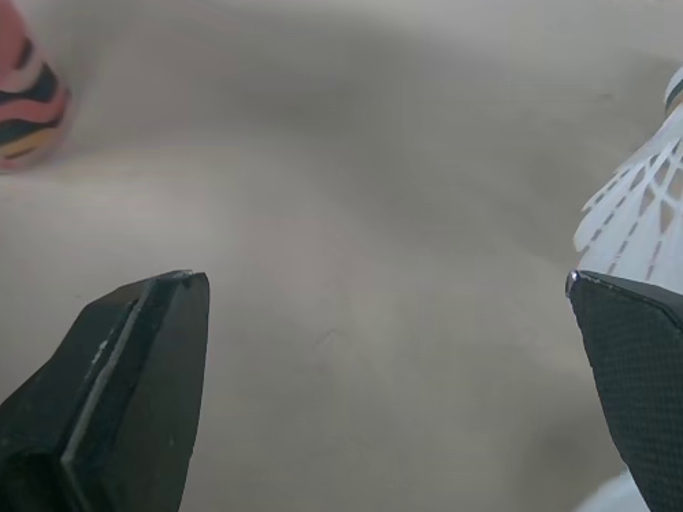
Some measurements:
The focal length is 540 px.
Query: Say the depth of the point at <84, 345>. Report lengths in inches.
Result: 2.6 inches
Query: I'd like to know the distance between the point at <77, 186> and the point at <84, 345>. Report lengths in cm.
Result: 13.3 centimetres
